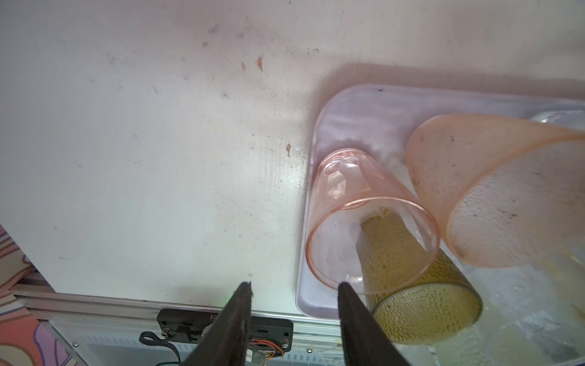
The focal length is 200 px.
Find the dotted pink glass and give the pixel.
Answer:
[506,197]

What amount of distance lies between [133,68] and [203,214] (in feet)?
0.423

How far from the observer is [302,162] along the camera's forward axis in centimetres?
17.9

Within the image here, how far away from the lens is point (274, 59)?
0.143 metres

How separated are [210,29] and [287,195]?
133 millimetres

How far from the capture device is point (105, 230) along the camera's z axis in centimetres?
23.0

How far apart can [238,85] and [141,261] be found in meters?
0.240

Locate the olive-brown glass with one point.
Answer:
(428, 301)

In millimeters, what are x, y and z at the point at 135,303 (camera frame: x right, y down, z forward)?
(-231, 169, 298)

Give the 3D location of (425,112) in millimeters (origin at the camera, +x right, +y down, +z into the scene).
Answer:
(98, -47, 152)

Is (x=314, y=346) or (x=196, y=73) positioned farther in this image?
(x=314, y=346)

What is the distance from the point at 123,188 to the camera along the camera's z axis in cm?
20.2

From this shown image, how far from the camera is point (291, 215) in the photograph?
208 millimetres

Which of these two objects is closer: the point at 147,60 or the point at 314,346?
the point at 147,60

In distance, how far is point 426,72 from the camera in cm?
14.3

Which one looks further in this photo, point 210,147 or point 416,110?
point 210,147

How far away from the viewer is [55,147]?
0.604 ft

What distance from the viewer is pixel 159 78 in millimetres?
153

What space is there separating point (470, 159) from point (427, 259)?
61 millimetres
